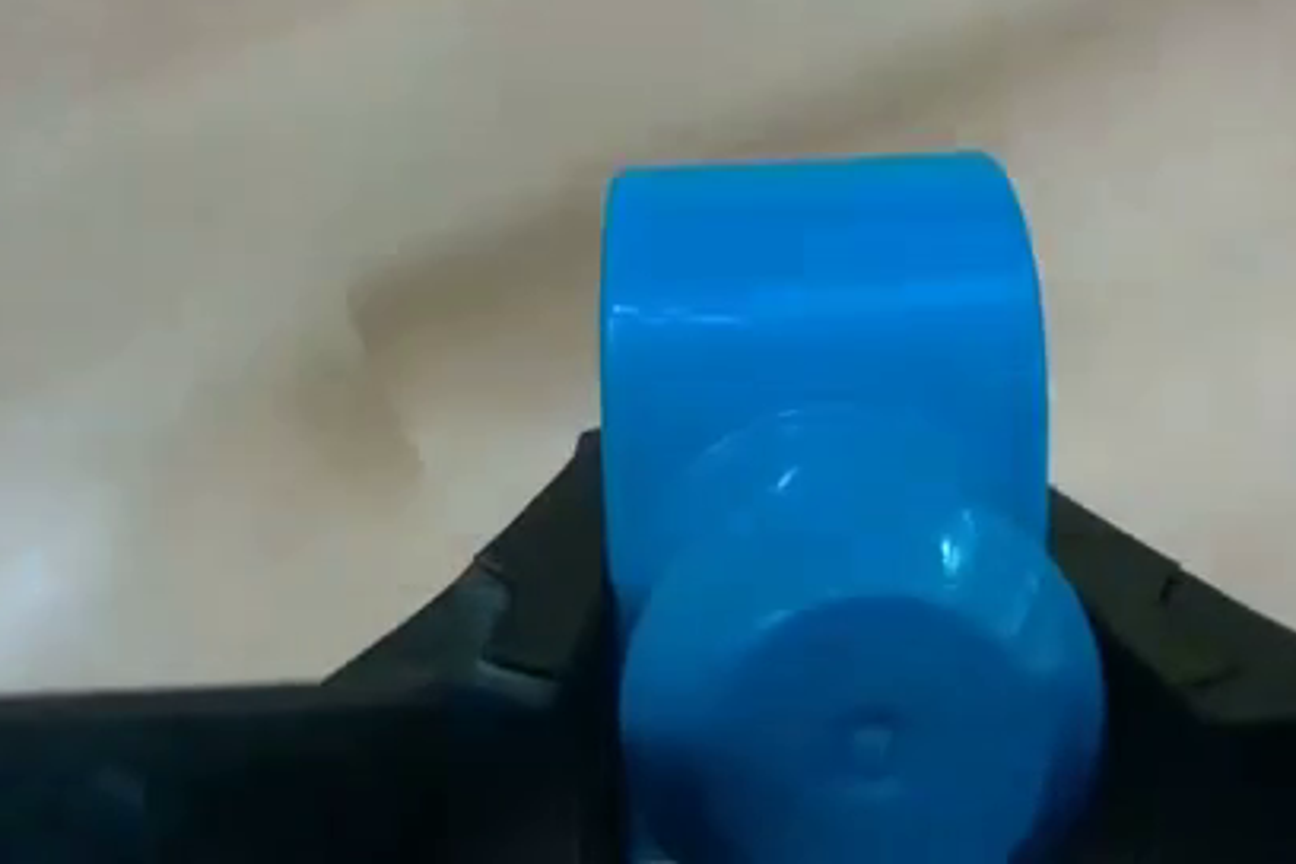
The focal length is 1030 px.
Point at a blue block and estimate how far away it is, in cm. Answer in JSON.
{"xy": [862, 694], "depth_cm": 6.2}
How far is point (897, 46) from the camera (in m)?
0.185
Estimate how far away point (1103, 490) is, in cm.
20.3
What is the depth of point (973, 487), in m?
0.074
